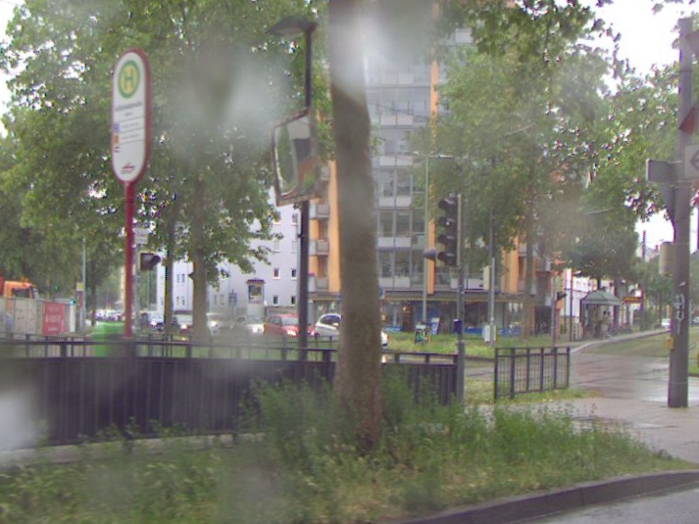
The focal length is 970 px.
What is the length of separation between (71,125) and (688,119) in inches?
740

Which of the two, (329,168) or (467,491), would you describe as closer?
(467,491)

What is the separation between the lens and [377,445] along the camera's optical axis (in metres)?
8.23

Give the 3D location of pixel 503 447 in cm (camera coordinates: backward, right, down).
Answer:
(-936, 142, 168)

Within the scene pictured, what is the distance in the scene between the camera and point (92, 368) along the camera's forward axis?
322 inches

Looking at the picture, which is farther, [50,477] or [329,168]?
[329,168]

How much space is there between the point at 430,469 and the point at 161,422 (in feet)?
6.68

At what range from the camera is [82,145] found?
27449 mm

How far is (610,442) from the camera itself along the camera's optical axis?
10.6m

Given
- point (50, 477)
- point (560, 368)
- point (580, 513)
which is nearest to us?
point (50, 477)

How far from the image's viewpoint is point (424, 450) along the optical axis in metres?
7.25

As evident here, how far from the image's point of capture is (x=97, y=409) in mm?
8194

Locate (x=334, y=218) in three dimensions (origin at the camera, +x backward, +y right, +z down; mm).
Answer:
(-8659, -148, -361)

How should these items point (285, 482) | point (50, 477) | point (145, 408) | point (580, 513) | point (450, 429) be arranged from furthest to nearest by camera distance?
point (450, 429) > point (145, 408) > point (580, 513) > point (50, 477) > point (285, 482)

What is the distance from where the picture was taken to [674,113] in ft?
42.7

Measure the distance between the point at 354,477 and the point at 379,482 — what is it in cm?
20

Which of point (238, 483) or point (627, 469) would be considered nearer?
point (238, 483)

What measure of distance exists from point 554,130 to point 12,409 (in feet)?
168

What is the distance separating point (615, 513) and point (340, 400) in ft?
7.60

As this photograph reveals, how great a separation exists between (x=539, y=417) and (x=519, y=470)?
284 cm

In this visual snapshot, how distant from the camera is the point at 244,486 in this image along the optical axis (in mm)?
7097

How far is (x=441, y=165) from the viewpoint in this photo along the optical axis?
6012 cm

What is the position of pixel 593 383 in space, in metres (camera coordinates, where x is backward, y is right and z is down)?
(-21.14, 5.00, 2.46)
